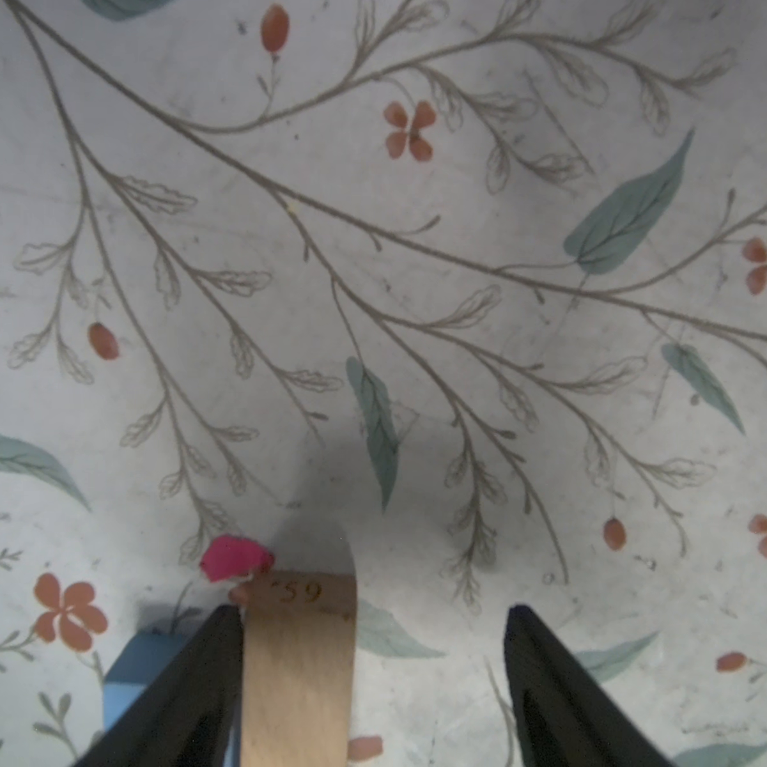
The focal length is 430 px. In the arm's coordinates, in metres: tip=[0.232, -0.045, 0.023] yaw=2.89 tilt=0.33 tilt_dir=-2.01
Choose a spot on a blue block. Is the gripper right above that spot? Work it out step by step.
Blue block: at (129, 670)
Spot straight below the gripper: (368, 591)
Error right in the image ≈ -0.054 m
Error up in the image ≈ -0.011 m
Image right, in the arm's axes = (cos(yaw), sin(yaw)) = (cos(2.89), sin(2.89)) = (-0.969, 0.249)
Image up, in the arm's axes = (-sin(yaw), cos(yaw)) = (-0.249, -0.969)
Move = error right · image right + error up · image up = -0.054 · (-0.969, 0.249) + (-0.011) · (-0.249, -0.969) = (0.055, -0.003) m
Target = tip + move = (0.232, -0.045) + (0.055, -0.003) = (0.287, -0.048) m
Length of the move = √(0.055² + (-0.003)²) = 0.055 m
Lined up (within 0.02 m)? 0.055 ≥ 0.02, so no
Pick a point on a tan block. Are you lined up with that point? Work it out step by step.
Tan block: at (300, 663)
Spot straight below the gripper: (368, 591)
Error right in the image ≈ -0.015 m
Error up in the image ≈ -0.006 m
Image right, in the arm's axes = (cos(yaw), sin(yaw)) = (cos(2.89), sin(2.89)) = (-0.969, 0.249)
Image up, in the arm's axes = (-sin(yaw), cos(yaw)) = (-0.249, -0.969)
Move = error right · image right + error up · image up = -0.015 · (-0.969, 0.249) + (-0.006) · (-0.249, -0.969) = (0.016, 0.002) m
Target = tip + move = (0.232, -0.045) + (0.016, 0.002) = (0.248, -0.043) m
Length of the move = √(0.016² + 0.002²) = 0.016 m
Lined up (within 0.02 m)? 0.016 < 0.02, so yes
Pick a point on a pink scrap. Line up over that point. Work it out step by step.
Pink scrap: at (233, 558)
Spot straight below the gripper: (368, 591)
Error right in the image ≈ -0.032 m
Error up in the image ≈ 0.008 m
Image right, in the arm's axes = (cos(yaw), sin(yaw)) = (cos(2.89), sin(2.89)) = (-0.969, 0.249)
Image up, in the arm's axes = (-sin(yaw), cos(yaw)) = (-0.249, -0.969)
Move = error right · image right + error up · image up = -0.032 · (-0.969, 0.249) + 0.008 · (-0.249, -0.969) = (0.029, -0.016) m
Target = tip + move = (0.232, -0.045) + (0.029, -0.016) = (0.261, -0.061) m
Length of the move = √(0.029² + (-0.016)²) = 0.033 m
Lined up to begin with (within 0.02 m)? 0.033 ≥ 0.02, so no
